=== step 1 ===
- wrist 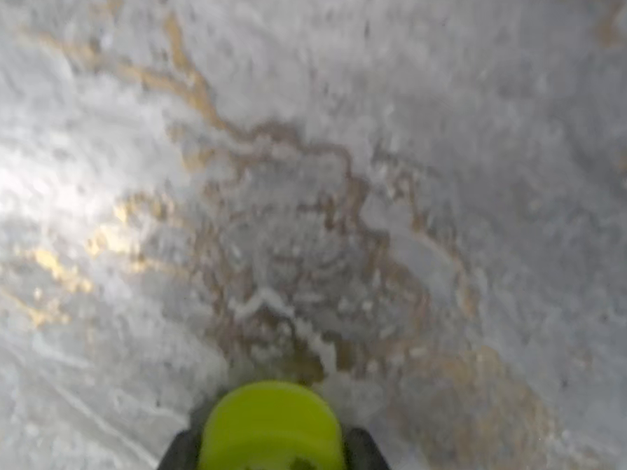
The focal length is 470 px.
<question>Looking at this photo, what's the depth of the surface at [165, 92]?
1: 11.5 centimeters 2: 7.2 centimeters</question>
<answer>2</answer>
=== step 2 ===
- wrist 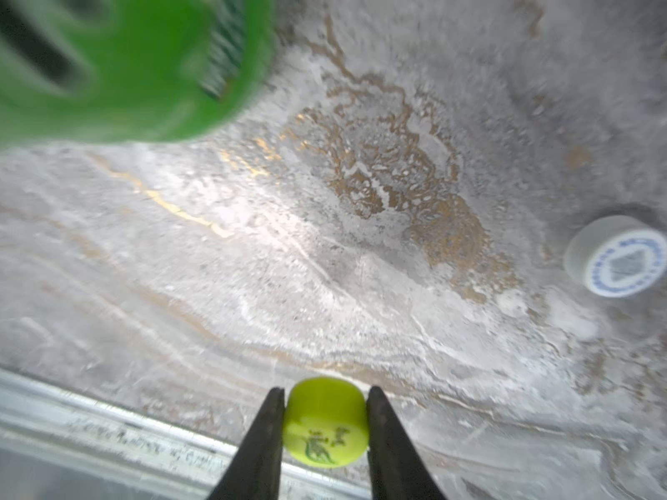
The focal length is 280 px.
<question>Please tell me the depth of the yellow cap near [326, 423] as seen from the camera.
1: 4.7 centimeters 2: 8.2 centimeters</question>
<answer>2</answer>
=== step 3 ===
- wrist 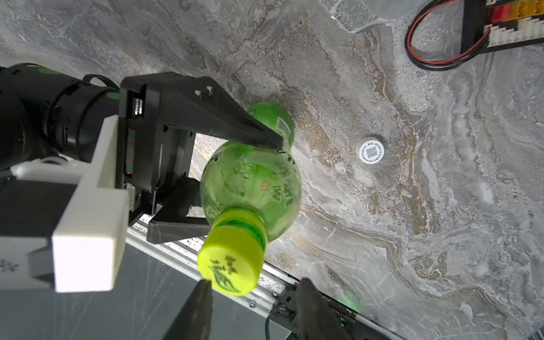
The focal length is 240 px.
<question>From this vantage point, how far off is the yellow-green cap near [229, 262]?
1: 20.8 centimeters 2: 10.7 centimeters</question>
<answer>2</answer>
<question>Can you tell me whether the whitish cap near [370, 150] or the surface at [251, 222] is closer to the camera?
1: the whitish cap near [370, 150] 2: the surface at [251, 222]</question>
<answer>2</answer>
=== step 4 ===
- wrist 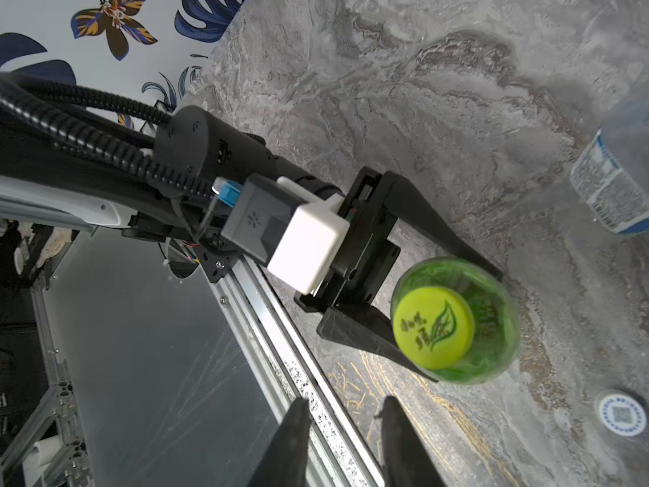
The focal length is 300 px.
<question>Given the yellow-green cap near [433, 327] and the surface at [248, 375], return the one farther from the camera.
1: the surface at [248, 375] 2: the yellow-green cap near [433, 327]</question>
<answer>1</answer>
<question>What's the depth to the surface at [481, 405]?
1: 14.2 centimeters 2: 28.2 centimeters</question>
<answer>2</answer>
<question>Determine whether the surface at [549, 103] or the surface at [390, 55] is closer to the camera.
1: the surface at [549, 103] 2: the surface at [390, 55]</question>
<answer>1</answer>
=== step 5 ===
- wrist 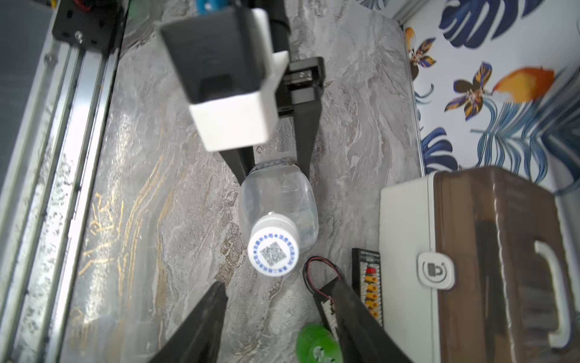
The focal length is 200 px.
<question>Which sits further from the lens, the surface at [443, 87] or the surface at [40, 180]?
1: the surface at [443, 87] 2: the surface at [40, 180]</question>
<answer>1</answer>
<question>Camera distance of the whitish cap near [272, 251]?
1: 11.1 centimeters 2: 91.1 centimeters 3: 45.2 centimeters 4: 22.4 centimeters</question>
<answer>1</answer>
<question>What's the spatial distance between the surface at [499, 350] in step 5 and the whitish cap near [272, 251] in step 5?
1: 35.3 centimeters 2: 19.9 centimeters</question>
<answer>1</answer>
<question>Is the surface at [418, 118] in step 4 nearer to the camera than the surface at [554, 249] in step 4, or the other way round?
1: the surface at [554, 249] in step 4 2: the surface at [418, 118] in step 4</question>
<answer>1</answer>
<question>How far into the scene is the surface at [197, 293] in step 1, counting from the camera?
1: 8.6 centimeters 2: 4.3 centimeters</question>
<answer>1</answer>
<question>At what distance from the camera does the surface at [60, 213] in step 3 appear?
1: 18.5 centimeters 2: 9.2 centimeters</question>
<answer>2</answer>
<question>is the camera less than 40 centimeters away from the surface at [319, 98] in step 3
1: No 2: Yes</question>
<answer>2</answer>
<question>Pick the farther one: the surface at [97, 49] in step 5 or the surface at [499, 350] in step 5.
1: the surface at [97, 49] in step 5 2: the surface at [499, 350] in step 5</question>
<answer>1</answer>
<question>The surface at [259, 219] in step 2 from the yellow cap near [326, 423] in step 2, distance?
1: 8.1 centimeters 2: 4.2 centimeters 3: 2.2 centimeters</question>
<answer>1</answer>
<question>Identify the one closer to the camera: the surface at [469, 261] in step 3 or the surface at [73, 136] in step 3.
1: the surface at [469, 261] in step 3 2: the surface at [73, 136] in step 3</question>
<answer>2</answer>
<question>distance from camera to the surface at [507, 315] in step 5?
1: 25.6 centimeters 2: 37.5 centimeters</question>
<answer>1</answer>
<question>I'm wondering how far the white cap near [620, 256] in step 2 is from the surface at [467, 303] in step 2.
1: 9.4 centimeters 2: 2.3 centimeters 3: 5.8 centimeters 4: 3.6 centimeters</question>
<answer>3</answer>
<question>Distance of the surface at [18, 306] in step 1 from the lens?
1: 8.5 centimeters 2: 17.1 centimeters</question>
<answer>1</answer>
